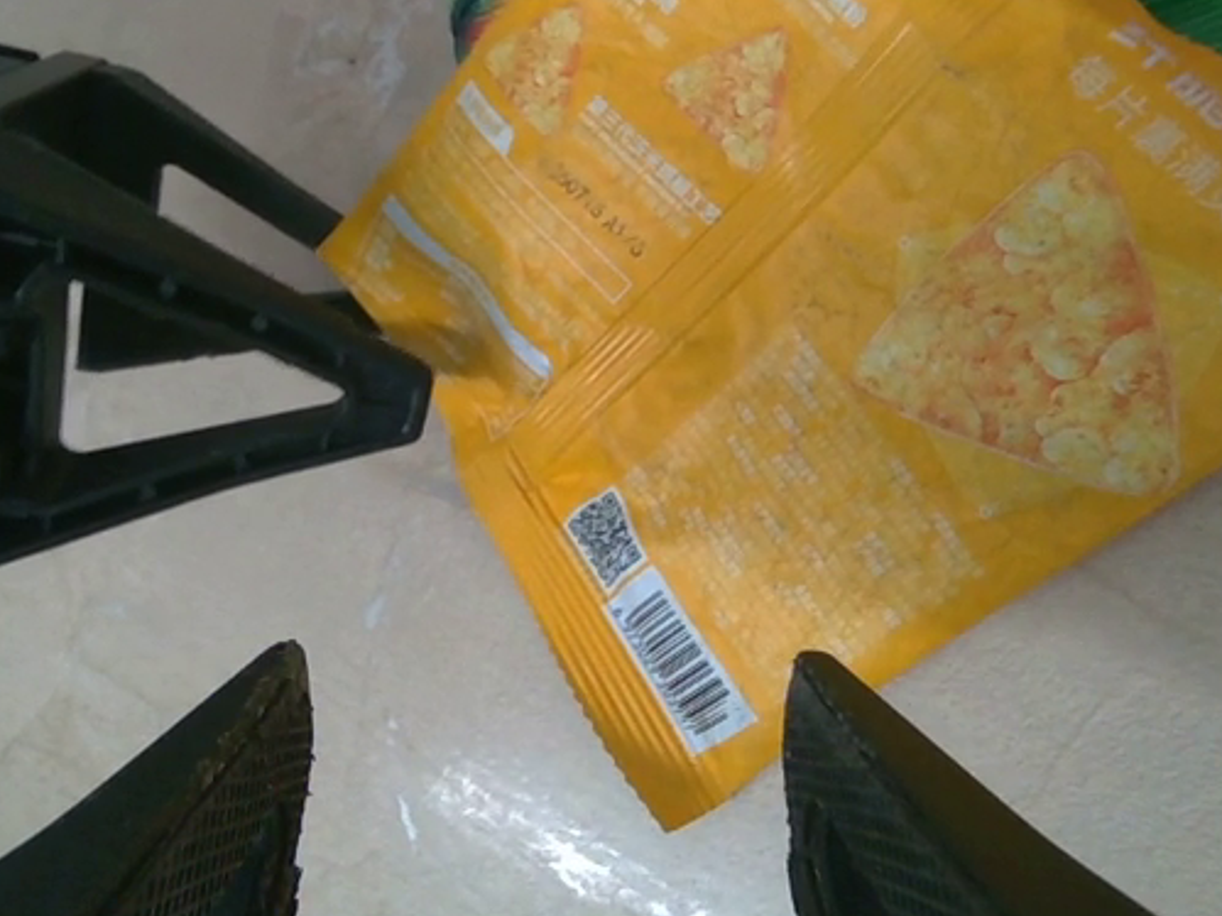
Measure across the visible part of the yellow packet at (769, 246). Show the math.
Physical size: about 13.5 cm
Endpoints: (459, 453), (1134, 4)
Size in the image = sqrt((1134 - 459)^2 + (453 - 4)^2) = 811 px
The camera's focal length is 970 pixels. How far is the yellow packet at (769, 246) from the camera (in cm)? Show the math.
Distance = focal length * physical size / size in the image = 970 * 13.5 / 811 = 16.1 cm
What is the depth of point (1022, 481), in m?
0.14
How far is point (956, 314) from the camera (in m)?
0.14
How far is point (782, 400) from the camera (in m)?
0.16
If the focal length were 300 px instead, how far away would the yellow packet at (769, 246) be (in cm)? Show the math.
Distance = focal length * physical size / size in the image = 300 * 13.5 / 811 = 5.0 cm
